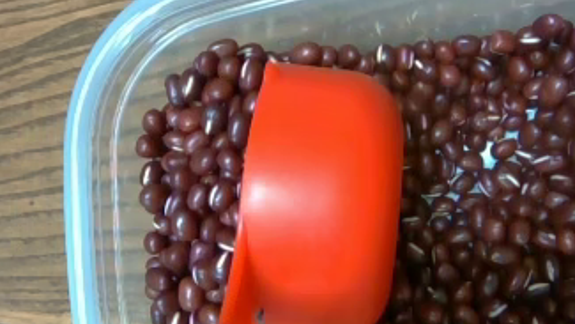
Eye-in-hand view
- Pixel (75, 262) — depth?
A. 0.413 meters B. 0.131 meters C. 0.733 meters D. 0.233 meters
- B
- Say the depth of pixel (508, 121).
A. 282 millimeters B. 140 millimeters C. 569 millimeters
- B
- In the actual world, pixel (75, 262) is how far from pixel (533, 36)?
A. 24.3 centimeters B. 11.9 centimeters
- B
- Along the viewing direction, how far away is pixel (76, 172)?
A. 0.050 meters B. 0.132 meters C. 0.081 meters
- B
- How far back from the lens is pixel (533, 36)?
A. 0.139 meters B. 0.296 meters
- A
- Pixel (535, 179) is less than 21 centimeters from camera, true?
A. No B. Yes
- B
